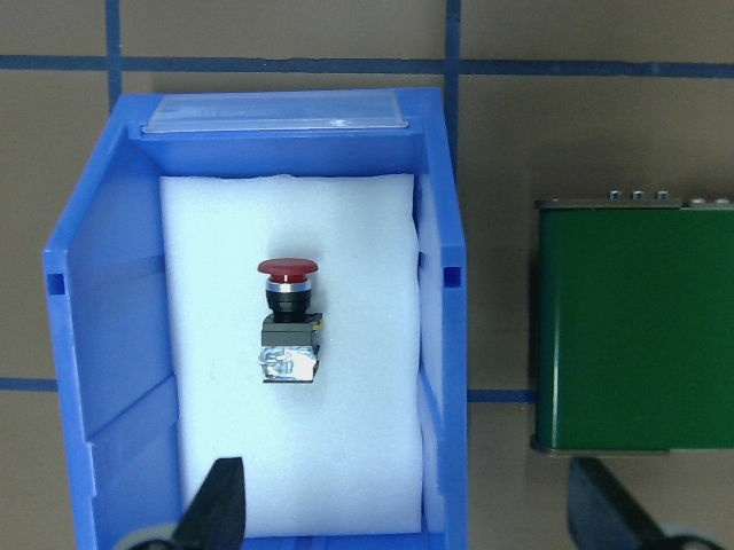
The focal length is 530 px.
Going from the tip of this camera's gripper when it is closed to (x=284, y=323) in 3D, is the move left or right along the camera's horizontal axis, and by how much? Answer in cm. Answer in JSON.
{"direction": "left", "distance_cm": 6.6}

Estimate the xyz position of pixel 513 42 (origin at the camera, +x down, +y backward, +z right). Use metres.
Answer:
(-0.164, -0.371, 0.100)

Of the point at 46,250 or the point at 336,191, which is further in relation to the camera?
the point at 336,191

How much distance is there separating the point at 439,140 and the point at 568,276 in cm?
11.3

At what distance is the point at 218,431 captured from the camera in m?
0.374

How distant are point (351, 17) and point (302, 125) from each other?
0.360 feet

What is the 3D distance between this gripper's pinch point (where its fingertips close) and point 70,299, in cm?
19.1

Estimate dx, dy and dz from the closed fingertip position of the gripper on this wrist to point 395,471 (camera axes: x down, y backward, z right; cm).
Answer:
(7.9, -21.3, 0.5)

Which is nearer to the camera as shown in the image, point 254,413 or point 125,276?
point 125,276

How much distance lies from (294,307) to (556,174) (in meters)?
0.209

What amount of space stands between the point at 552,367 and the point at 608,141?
17.0 cm

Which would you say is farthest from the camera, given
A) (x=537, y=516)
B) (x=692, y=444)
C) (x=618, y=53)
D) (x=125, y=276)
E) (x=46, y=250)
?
(x=537, y=516)

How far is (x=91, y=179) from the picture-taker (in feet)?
0.941

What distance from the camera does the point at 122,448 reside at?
299mm

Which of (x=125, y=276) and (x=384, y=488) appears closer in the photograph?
(x=125, y=276)

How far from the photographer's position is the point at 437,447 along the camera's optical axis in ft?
0.870

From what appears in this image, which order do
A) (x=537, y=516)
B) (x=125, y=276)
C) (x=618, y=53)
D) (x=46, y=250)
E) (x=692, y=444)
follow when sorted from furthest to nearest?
(x=537, y=516) > (x=618, y=53) > (x=692, y=444) > (x=125, y=276) > (x=46, y=250)

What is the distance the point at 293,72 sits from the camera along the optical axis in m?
0.375

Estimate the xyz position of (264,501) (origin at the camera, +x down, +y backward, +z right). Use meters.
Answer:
(0.159, -0.378, -0.075)

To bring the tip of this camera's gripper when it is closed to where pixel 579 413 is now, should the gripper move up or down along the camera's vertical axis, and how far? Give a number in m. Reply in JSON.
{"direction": "down", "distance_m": 0.027}

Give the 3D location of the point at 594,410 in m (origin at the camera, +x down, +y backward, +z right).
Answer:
(0.083, -0.331, 0.140)

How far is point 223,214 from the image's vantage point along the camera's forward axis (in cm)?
35.7

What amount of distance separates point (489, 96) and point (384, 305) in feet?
0.541

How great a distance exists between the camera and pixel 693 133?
14.84 inches

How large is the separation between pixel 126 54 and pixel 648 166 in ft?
1.245

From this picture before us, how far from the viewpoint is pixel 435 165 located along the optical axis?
0.285 meters

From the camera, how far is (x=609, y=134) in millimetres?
378
